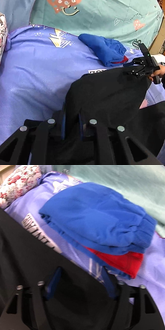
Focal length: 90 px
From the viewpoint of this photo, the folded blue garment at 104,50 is 337 millimeters away.
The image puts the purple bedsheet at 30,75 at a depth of 216 millimeters.
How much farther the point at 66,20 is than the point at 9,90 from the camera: 196 millimeters.
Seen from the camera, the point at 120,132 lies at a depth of 65 millimeters.
